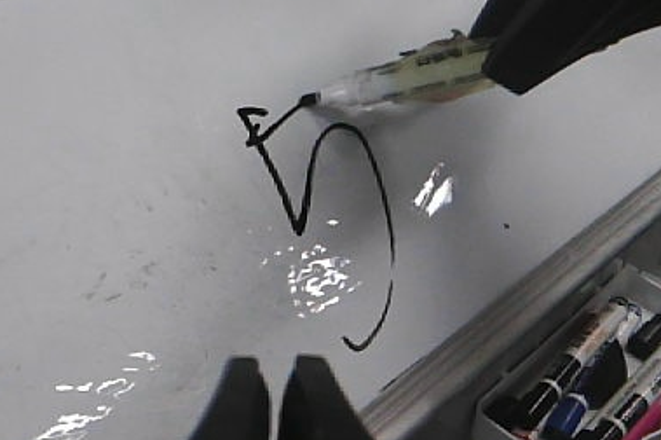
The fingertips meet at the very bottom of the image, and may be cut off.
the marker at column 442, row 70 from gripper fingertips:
10 inches.
